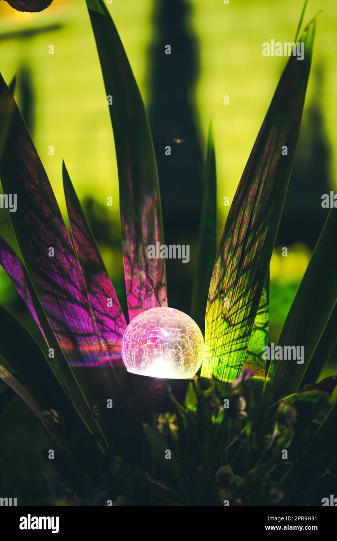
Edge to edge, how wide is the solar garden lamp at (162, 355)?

3 inches

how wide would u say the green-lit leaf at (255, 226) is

2 inches

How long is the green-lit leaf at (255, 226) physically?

14 inches

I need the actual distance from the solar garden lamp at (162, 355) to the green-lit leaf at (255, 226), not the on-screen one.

6 inches

